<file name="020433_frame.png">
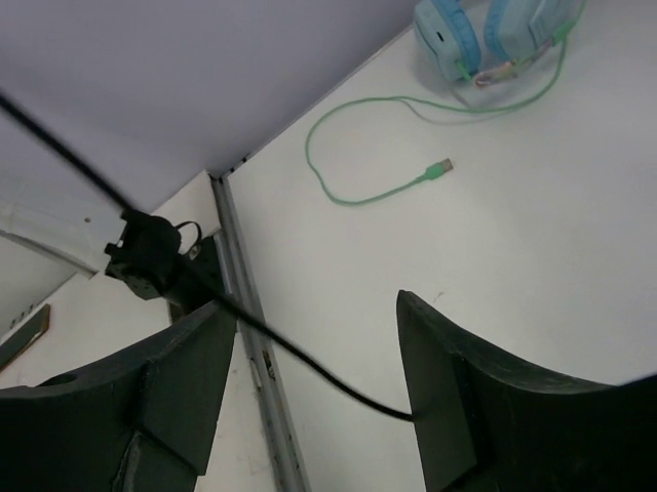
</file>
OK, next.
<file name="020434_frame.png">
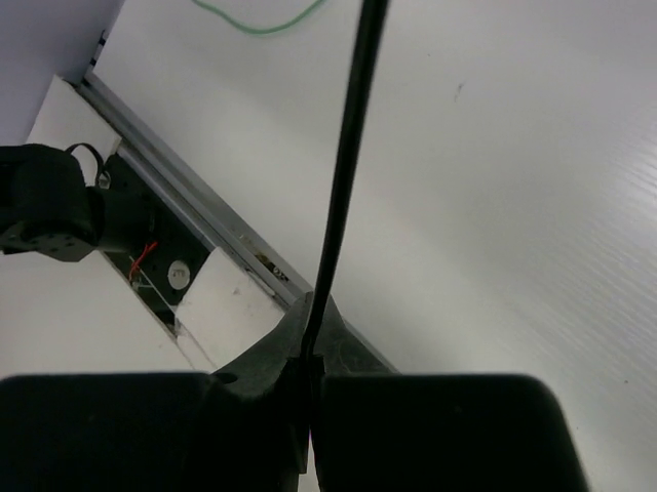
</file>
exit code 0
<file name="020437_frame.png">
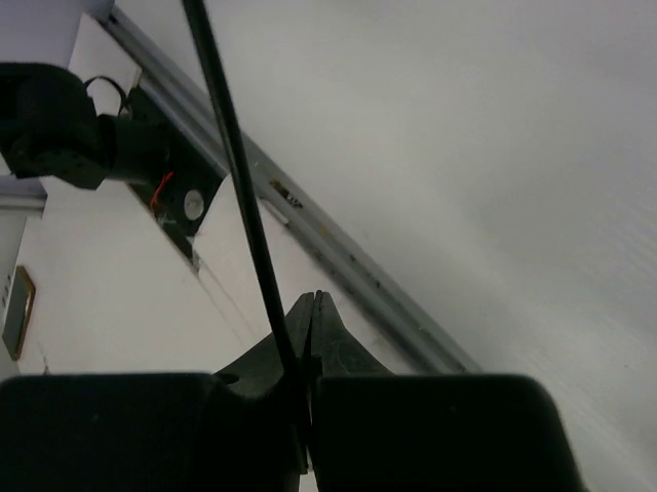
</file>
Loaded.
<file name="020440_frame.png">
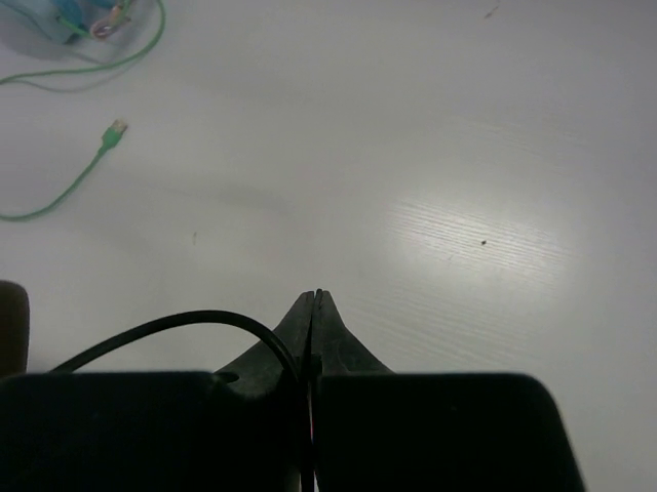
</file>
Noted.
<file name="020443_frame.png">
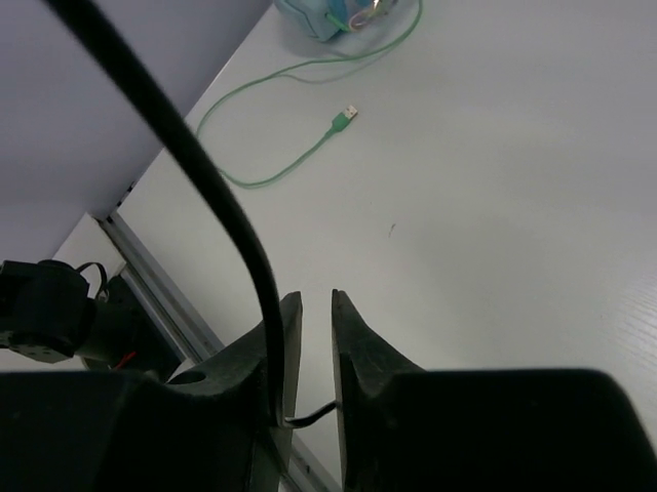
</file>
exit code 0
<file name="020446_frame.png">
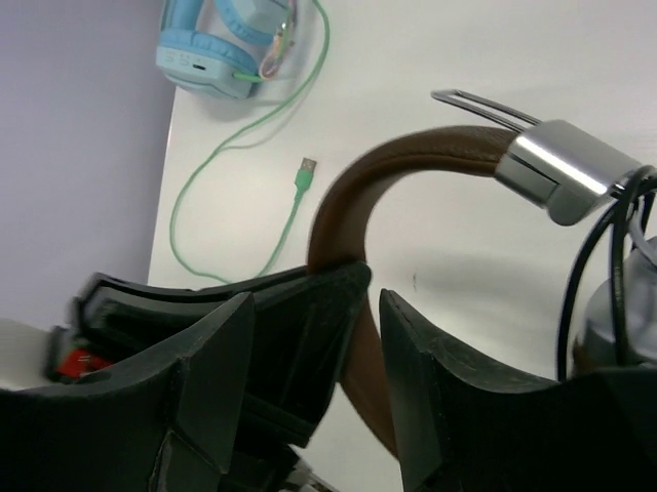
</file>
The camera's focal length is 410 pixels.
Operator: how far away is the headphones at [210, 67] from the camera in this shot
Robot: 0.393 m.
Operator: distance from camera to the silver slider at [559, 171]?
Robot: 0.100 m.
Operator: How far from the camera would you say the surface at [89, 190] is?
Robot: 0.577 m.
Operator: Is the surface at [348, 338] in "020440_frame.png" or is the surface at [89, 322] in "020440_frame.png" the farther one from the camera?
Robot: The surface at [89, 322] in "020440_frame.png".
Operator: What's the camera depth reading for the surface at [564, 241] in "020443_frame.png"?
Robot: 0.283 m.
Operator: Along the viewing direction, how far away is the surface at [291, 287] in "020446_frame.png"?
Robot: 0.174 m.
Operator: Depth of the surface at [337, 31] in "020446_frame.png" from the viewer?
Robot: 0.382 m.
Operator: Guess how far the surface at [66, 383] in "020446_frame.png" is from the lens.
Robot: 0.114 m.
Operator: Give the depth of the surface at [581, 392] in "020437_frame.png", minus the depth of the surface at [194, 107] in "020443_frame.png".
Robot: -0.417 m.
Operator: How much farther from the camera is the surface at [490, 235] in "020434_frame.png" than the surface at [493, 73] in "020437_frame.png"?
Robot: 0.043 m.
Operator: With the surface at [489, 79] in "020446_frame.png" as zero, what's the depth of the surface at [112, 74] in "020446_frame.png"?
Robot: 0.300 m.
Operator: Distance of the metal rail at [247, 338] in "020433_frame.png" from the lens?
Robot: 0.484 m.
